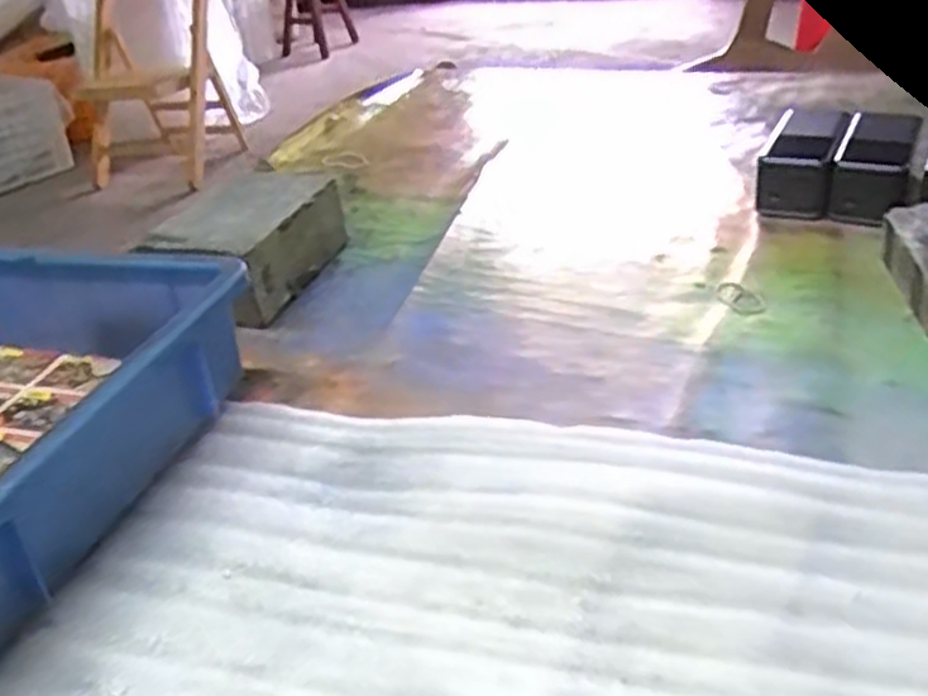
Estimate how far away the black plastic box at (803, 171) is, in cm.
75.3
